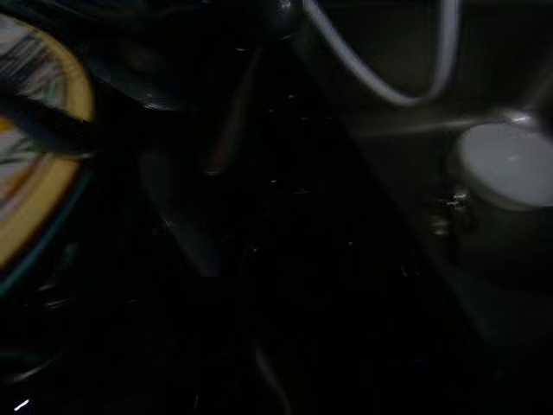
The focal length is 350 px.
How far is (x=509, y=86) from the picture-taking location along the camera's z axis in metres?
0.532

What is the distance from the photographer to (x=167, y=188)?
0.361 feet

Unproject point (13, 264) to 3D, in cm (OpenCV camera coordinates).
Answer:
(-7.5, 1.7, 9.8)

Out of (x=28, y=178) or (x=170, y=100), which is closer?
(x=28, y=178)

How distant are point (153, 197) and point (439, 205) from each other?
0.447 metres

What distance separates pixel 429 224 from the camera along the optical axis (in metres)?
0.462

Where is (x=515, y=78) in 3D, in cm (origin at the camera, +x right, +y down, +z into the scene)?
(34.7, -18.8, 52.3)

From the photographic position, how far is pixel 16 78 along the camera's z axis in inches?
5.67

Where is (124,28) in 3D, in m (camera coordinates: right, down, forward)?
(-0.091, -0.103, 0.204)

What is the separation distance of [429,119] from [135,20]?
458mm

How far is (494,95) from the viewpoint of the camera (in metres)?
0.540

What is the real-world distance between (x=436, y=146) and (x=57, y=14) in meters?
0.489

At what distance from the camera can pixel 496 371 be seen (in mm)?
115

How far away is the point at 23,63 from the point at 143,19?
0.272 ft

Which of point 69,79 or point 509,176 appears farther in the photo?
point 509,176

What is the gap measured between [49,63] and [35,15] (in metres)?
0.076

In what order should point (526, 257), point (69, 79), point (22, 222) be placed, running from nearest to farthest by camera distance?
point (22, 222)
point (69, 79)
point (526, 257)

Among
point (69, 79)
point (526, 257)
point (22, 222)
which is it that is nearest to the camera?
point (22, 222)

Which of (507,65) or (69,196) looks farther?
(507,65)

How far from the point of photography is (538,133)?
0.522 meters

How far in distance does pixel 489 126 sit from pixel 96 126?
1.742ft

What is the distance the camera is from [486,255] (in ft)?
1.425

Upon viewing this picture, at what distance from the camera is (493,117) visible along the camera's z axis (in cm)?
55.0
